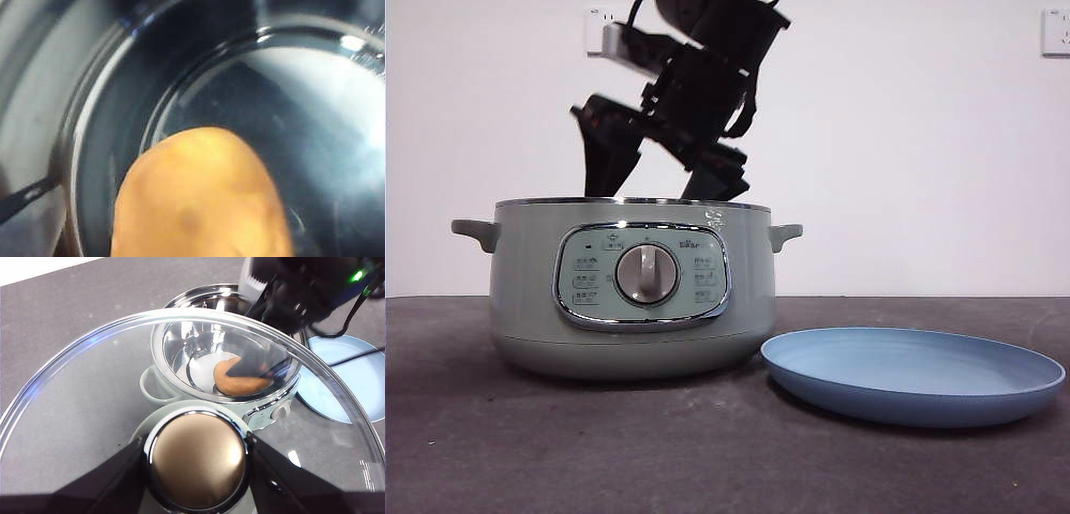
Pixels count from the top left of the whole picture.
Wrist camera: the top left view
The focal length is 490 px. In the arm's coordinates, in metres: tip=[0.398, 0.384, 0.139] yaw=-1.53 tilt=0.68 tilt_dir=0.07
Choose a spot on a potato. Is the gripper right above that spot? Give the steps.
Potato: pixel (201, 242)
Spot straight below the gripper: (236, 192)
Error right in the image ≈ -0.010 m
Error up in the image ≈ -0.015 m
Image right, in the arm's axes = (cos(yaw), sin(yaw)) = (cos(-1.53), sin(-1.53)) = (0.041, -0.999)
Image up, in the arm's axes = (-sin(yaw), cos(yaw)) = (0.999, 0.041)
Move = error right × image right + error up × image up = -0.010 × (0.041, -0.999) + (-0.015) × (0.999, 0.041) = (-0.015, 0.009) m
Target = tip + move = (0.398, 0.384) + (-0.015, 0.009) = (0.383, 0.393) m
Length of the move = √((-0.015)² + 0.009²) = 0.017 m
Lined up (within 0.02 m)? 0.017 < 0.02, so yes
